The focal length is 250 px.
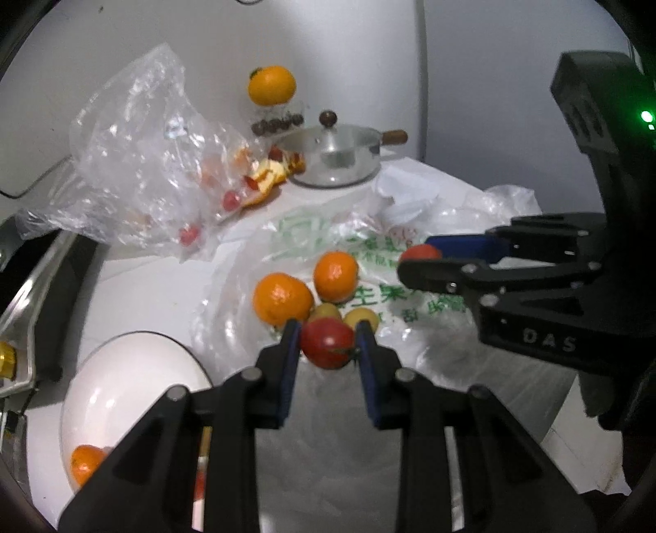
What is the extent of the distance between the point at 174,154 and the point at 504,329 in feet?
1.127

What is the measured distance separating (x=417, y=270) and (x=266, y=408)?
10.3 cm

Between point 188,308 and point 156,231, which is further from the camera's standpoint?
point 156,231

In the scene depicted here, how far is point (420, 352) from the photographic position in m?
0.163

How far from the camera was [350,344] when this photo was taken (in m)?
0.111

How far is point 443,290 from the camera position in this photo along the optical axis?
0.385 ft

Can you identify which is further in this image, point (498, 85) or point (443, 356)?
point (498, 85)

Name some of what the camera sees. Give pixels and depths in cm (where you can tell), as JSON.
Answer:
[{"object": "red tomato", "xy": [327, 342], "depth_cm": 10.8}, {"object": "steel pot", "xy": [332, 156], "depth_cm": 32.1}, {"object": "orange", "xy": [272, 85], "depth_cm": 37.3}, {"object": "clear bag", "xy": [135, 164]}, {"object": "printed plastic bag", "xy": [312, 234], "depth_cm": 20.5}, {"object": "bowl", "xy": [131, 369], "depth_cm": 14.7}]

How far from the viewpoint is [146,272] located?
0.853ft

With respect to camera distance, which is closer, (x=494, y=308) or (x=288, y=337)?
(x=494, y=308)

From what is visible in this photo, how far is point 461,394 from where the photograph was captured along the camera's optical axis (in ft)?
0.225

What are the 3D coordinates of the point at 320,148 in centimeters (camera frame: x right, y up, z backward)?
(-0.9, 16.6, -33.0)

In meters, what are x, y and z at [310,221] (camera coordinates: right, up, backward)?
(-0.013, 0.036, -0.204)

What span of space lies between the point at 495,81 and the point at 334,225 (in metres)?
0.475

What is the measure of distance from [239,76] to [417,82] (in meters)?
0.580

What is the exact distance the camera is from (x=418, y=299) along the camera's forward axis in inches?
7.68

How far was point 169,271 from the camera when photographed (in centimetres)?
25.8

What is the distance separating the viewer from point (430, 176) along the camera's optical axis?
0.378 metres
